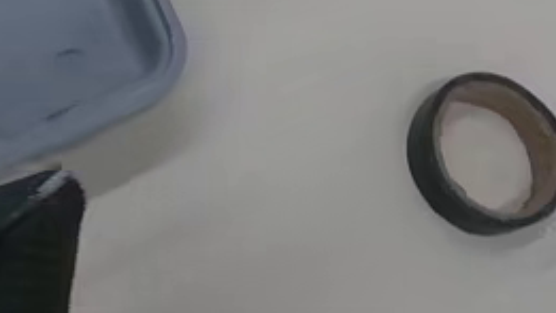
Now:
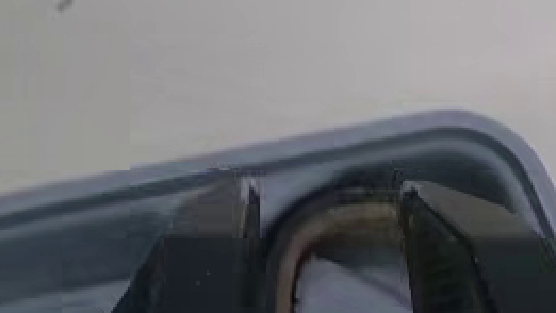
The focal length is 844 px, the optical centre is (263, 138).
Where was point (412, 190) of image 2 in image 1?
on the gripper
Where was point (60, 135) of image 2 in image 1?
out of view
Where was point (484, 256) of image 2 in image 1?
on the gripper
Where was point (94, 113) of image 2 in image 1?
out of view
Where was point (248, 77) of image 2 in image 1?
out of view
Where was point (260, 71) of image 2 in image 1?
out of view
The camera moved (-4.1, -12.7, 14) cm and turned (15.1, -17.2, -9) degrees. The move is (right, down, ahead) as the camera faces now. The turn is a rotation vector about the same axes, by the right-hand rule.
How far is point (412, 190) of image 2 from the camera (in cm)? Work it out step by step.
In image 1: it moves with the camera, so can't triangulate
Depth by eye: about 9.7 cm
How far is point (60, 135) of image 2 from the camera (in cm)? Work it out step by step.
In image 1: out of view, so can't triangulate
Depth by eye: about 16.3 cm
